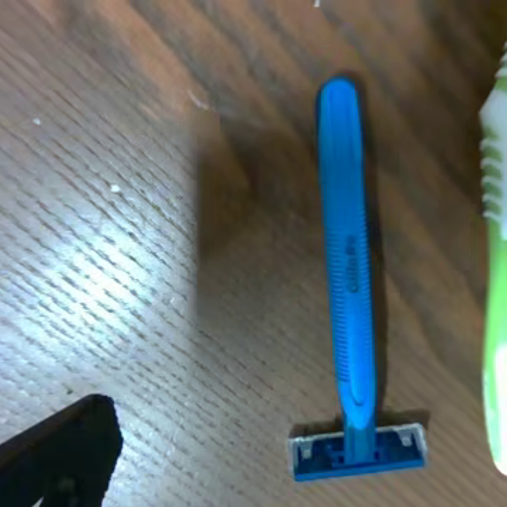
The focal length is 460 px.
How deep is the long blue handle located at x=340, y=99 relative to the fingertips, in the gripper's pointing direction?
4.5 cm.
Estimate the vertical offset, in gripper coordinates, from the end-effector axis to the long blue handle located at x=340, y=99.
Up: 5.7 cm.
